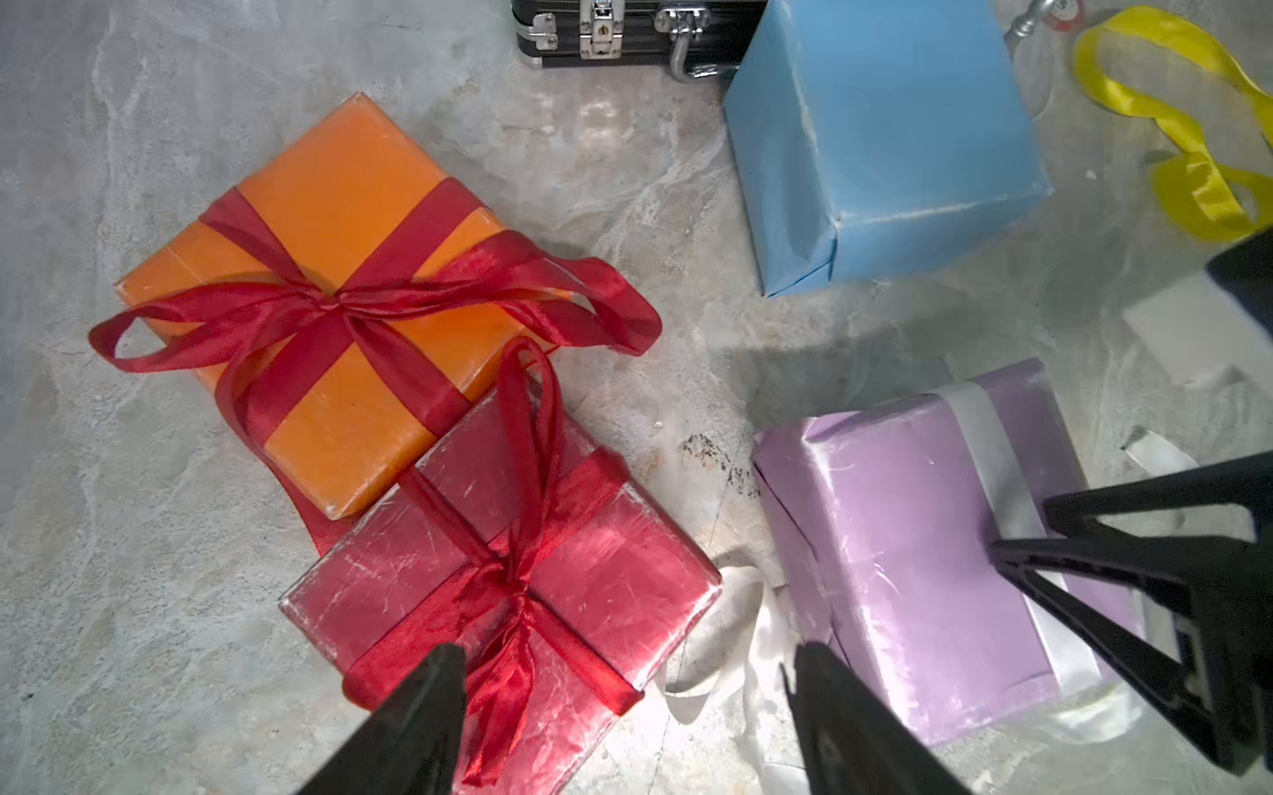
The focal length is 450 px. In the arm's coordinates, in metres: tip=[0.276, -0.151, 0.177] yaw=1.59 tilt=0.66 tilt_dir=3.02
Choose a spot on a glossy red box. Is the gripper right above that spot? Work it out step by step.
Glossy red box: at (605, 597)
Where the gripper would land: (605, 577)
Gap right in the picture ≈ 0.000 m
Gap up in the picture ≈ -0.008 m
Picture right, in the arm's axes = (cos(yaw), sin(yaw)) = (cos(1.59), sin(1.59)) = (-0.019, 1.000)
Picture up, in the arm's axes = (-sin(yaw), cos(yaw)) = (-1.000, -0.019)
Move = gap right × picture right + gap up × picture up = 0.000 × (-0.019, 1.000) + (-0.008) × (-1.000, -0.019) = (0.008, 0.000) m
New position = tip + move = (0.276, -0.151) + (0.008, 0.000) = (0.284, -0.151) m
Distance to move = √(0.008² + 0.000²) = 0.008 m
Lined up (within 0.02 m)? 0.008 < 0.02, so yes
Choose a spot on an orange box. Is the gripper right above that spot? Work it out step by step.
Orange box: at (359, 163)
Where the gripper would land: (605, 577)
Gap right in the picture ≈ -0.113 m
Gap up in the picture ≈ 0.172 m
Picture right, in the arm's axes = (cos(yaw), sin(yaw)) = (cos(1.59), sin(1.59)) = (-0.019, 1.000)
Picture up, in the arm's axes = (-sin(yaw), cos(yaw)) = (-1.000, -0.019)
Move = gap right × picture right + gap up × picture up = -0.113 × (-0.019, 1.000) + 0.172 × (-1.000, -0.019) = (-0.170, -0.116) m
New position = tip + move = (0.276, -0.151) + (-0.170, -0.116) = (0.106, -0.267) m
Distance to move = √((-0.170)² + (-0.116)²) = 0.206 m
Lined up (within 0.02 m)? 0.206 ≥ 0.02, so no
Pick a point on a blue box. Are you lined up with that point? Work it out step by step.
Blue box: at (883, 137)
Where the gripper would land: (605, 577)
Gap right in the picture ≈ 0.143 m
Gap up in the picture ≈ 0.201 m
Picture right, in the arm's axes = (cos(yaw), sin(yaw)) = (cos(1.59), sin(1.59)) = (-0.019, 1.000)
Picture up, in the arm's axes = (-sin(yaw), cos(yaw)) = (-1.000, -0.019)
Move = gap right × picture right + gap up × picture up = 0.143 × (-0.019, 1.000) + 0.201 × (-1.000, -0.019) = (-0.204, 0.139) m
New position = tip + move = (0.276, -0.151) + (-0.204, 0.139) = (0.072, -0.012) m
Distance to move = √((-0.204)² + 0.139²) = 0.247 m
Lined up (within 0.02 m)? 0.247 ≥ 0.02, so no
